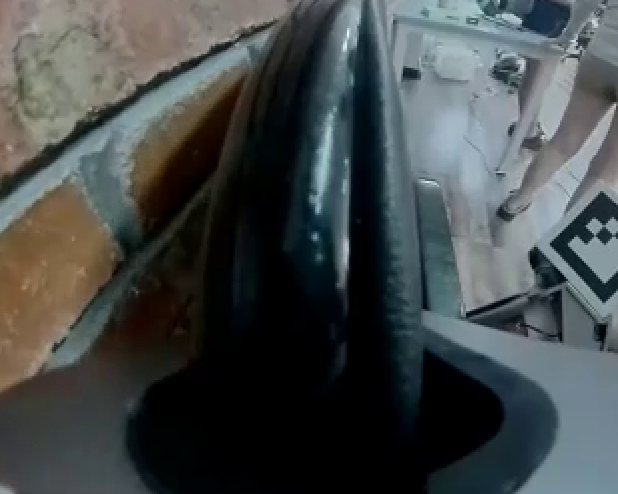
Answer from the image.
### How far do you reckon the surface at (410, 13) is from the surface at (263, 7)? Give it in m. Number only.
1.36

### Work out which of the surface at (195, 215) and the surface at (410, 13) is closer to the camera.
surface at (195, 215)

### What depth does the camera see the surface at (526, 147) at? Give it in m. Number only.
1.67

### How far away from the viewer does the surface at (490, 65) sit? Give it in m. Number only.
2.40

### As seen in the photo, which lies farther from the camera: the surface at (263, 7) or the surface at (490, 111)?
surface at (490, 111)

